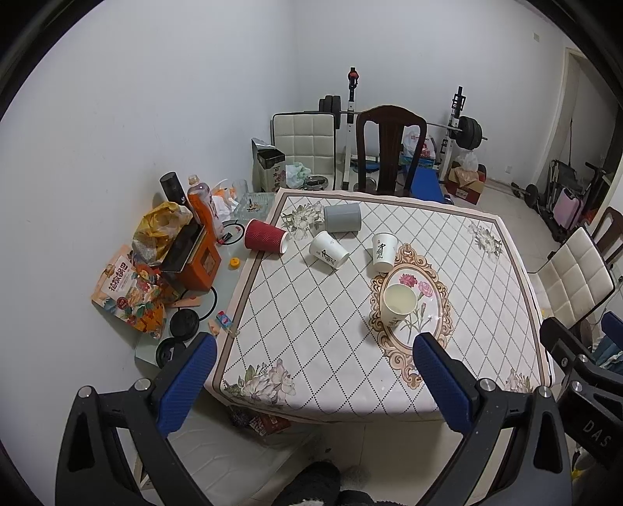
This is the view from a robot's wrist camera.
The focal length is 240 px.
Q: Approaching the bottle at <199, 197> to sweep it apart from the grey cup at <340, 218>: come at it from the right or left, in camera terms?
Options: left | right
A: right
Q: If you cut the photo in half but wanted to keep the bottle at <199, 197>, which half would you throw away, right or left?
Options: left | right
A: right
